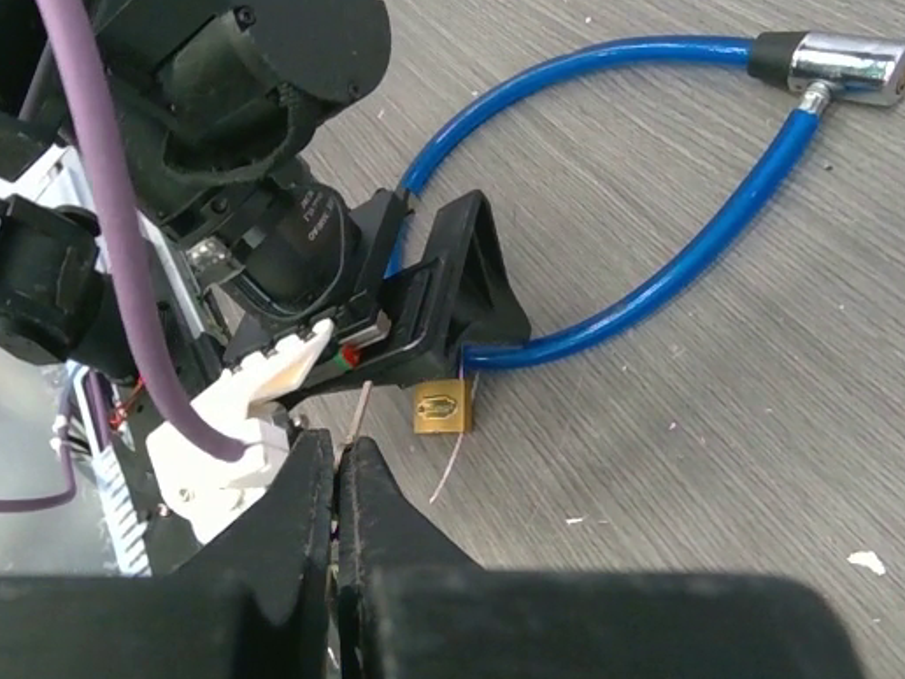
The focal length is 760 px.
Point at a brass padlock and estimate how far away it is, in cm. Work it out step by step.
Location: (455, 420)
Edges: (414, 405), (470, 405)
Apparent span = 470 - 414 = 56 px
Actual span ≈ 2.8 cm
Distance from the camera = focal length * actual span / apparent span = 760 * 2.8 / 56 = 38.0 cm
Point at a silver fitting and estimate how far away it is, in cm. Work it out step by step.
Location: (869, 67)
Edges: (831, 90), (836, 34)
Apparent span = sqrt((836 - 831)^2 + (90 - 34)^2) = 56 px
Actual span ≈ 2.2 cm
Distance from the camera = focal length * actual span / apparent span = 760 * 2.2 / 56 = 29.9 cm
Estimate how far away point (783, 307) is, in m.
0.31
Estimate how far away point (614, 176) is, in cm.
37.6
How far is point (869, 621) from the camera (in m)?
0.26
